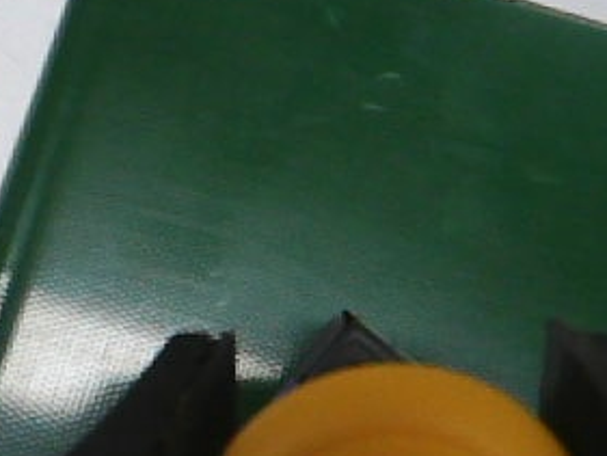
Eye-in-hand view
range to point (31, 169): 19.1 centimetres.
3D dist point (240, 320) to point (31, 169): 4.6 centimetres.
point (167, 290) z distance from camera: 18.7 centimetres.
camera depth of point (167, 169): 19.1 centimetres.
